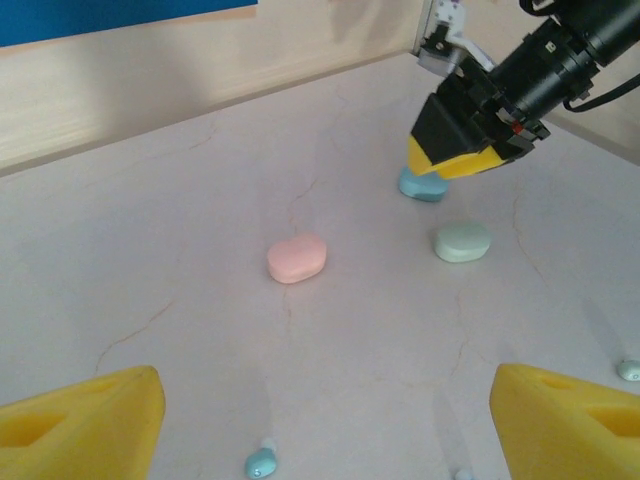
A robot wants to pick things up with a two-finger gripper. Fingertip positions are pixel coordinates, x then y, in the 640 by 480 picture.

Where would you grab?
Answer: [[274, 240], [321, 290]]

